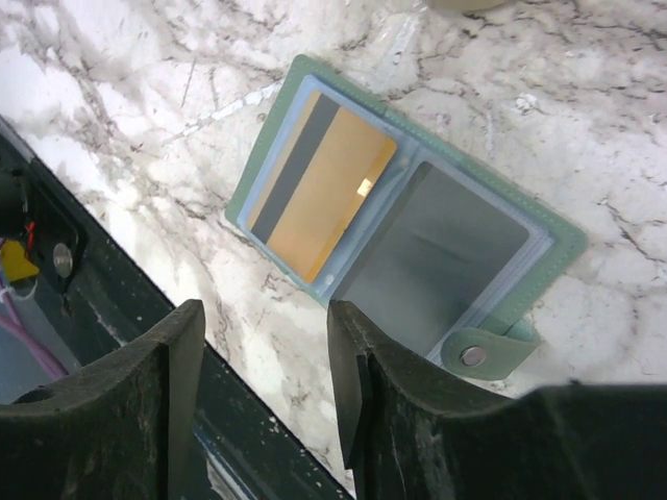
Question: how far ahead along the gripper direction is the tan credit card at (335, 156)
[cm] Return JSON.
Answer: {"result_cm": 9.6}

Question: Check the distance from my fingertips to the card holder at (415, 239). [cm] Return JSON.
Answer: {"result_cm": 8.8}

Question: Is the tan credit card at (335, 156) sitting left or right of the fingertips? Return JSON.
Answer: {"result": "right"}

